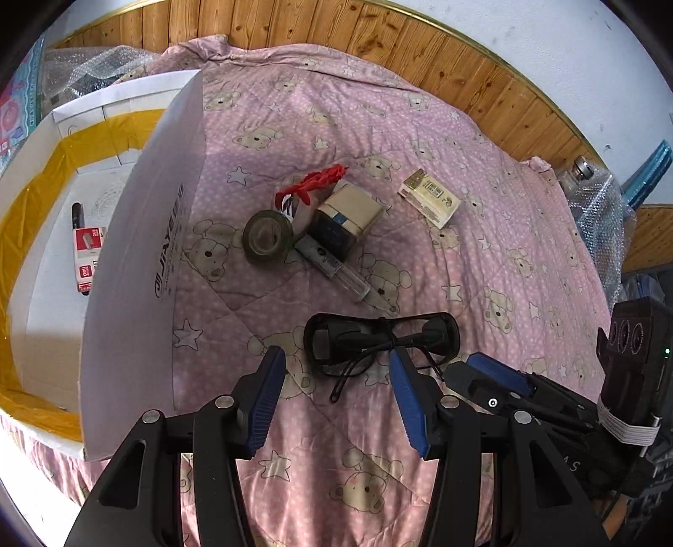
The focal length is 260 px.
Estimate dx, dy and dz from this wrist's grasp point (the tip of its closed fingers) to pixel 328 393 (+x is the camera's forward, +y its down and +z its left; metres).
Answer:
(0.061, 0.050, 0.006)

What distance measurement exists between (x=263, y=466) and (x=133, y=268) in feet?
0.54

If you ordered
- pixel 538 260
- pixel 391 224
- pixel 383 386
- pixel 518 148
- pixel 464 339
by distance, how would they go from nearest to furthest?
1. pixel 383 386
2. pixel 464 339
3. pixel 391 224
4. pixel 538 260
5. pixel 518 148

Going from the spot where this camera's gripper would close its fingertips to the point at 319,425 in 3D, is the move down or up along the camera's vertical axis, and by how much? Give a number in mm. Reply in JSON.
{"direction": "down", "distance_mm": 73}

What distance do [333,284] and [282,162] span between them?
0.556 ft

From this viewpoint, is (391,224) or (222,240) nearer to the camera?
(222,240)

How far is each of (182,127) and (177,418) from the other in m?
0.21

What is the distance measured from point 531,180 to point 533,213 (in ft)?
0.54

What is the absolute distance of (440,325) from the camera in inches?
8.72

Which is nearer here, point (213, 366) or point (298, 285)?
point (213, 366)

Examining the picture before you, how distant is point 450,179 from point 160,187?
40.2 cm

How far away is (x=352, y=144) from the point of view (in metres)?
0.34

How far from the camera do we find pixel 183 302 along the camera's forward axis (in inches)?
7.58

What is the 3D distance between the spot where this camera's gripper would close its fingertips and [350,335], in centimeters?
6.5

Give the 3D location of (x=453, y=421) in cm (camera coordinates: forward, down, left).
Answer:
(6.6, 4.2, -3.6)

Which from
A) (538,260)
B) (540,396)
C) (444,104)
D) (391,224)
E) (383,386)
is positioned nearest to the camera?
(540,396)

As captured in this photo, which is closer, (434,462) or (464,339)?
(434,462)

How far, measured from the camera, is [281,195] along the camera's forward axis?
224 mm

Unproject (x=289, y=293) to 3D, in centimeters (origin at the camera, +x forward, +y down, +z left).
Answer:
(22.0, 0.7, 4.1)

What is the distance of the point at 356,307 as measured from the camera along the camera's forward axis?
233 mm

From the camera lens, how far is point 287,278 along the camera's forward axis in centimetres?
22.5

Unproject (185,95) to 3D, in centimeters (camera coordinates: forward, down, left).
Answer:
(14.3, -15.7, 12.6)

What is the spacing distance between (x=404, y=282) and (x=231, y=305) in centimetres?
16.8

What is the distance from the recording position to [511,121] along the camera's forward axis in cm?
45.1

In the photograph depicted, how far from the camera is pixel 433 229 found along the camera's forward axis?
12.00 inches

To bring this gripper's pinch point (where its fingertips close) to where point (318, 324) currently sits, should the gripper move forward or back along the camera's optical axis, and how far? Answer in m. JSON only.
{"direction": "forward", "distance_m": 0.064}

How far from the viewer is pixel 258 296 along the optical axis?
21.3cm
